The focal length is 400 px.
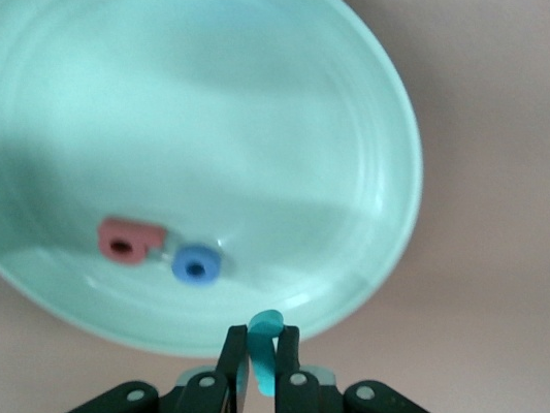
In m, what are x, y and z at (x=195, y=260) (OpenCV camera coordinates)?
(-0.041, 0.028, 0.210)

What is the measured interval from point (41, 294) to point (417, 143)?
0.192 metres

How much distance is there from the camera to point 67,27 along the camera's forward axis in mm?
150

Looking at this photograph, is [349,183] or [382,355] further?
[382,355]

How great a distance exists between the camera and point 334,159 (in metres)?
0.177

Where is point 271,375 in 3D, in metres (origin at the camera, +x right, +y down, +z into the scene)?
(-0.001, 0.063, 0.150)

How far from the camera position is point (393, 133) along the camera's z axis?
0.510 feet

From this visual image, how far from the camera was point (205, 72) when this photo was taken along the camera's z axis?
0.525 feet

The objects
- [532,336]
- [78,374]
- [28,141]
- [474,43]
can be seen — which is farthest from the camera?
[78,374]

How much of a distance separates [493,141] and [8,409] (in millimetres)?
368

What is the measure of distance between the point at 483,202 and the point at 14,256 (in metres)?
0.230

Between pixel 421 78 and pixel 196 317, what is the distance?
167mm

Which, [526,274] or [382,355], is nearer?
[526,274]

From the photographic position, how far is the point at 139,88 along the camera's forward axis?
165mm

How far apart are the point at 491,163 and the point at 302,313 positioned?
11.9 centimetres

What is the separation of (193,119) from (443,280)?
16.0 centimetres

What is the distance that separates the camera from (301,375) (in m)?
0.120

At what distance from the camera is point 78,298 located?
0.213 metres

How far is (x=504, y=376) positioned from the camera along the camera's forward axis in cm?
27.0

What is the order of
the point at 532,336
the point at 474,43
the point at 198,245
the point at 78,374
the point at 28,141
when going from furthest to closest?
the point at 78,374 > the point at 532,336 > the point at 198,245 > the point at 28,141 > the point at 474,43

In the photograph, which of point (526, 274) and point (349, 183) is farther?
point (526, 274)

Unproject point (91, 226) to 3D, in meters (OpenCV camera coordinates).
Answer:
(-0.092, 0.010, 0.203)

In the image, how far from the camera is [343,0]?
0.147m
